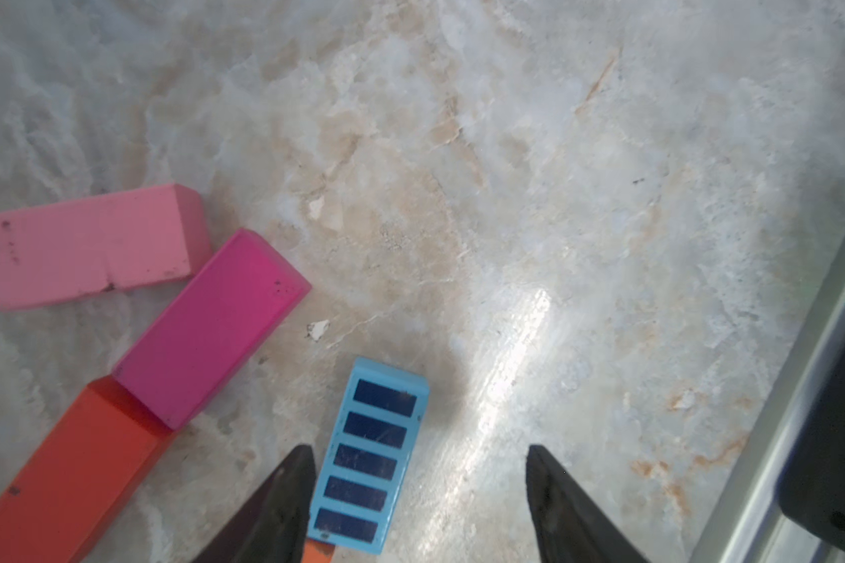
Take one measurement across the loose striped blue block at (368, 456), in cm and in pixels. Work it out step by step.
Physical size: about 2.8 cm
Opposite edges: (329, 445), (406, 468)
Size in the image = sqrt((406 - 329)^2 + (468 - 445)^2) = 80 px
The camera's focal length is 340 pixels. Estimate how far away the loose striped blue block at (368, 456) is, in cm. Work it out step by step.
Depth = focal length * physical size / size in the image = 340 * 2.8 / 80 = 11.9 cm
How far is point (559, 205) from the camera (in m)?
0.14
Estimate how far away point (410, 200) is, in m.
0.13
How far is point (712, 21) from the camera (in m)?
0.14
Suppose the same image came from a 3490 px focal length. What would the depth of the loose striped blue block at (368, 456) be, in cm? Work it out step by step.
Depth = focal length * physical size / size in the image = 3490 * 2.8 / 80 = 122.2 cm
